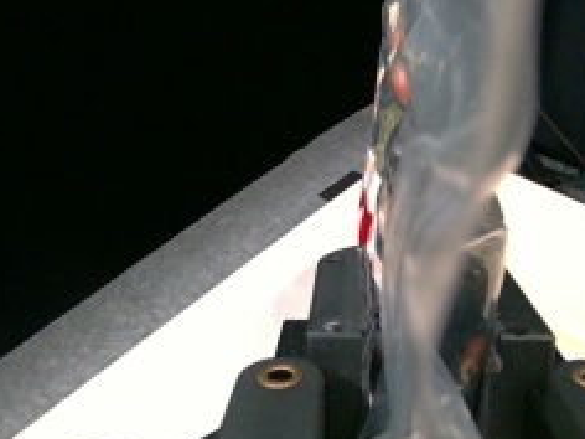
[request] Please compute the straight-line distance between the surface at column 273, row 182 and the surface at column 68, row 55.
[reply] 49.3 centimetres.
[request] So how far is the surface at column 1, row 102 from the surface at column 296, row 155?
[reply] 61.1 centimetres.
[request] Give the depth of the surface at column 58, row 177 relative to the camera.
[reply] 85.0 centimetres.
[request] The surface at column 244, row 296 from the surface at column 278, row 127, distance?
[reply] 90.2 centimetres.
